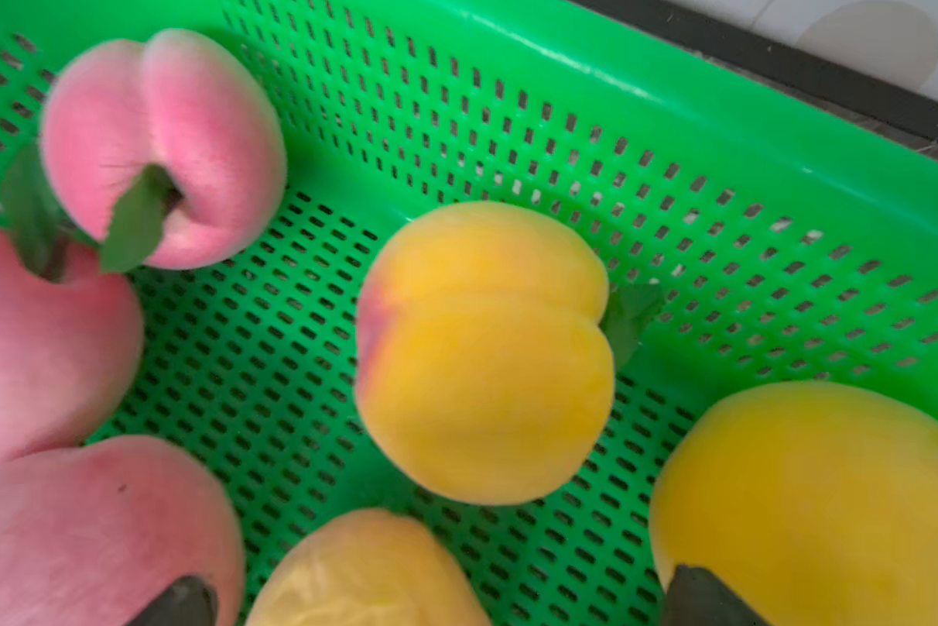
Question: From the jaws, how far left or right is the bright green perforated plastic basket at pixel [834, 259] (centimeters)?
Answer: Right: 9.6 centimeters.

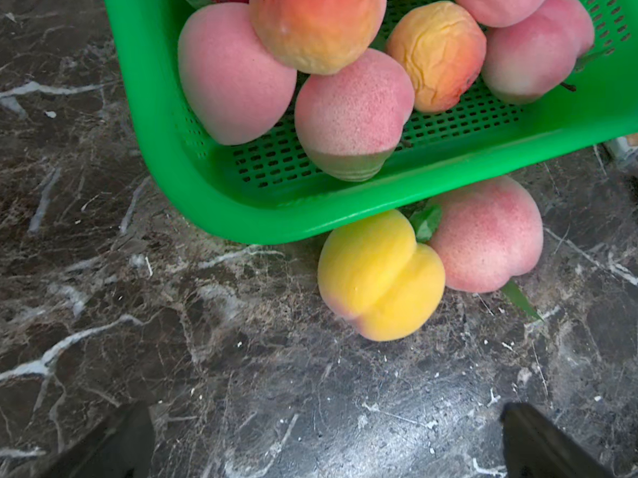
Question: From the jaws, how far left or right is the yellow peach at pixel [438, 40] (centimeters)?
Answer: Right: 7.9 centimeters.

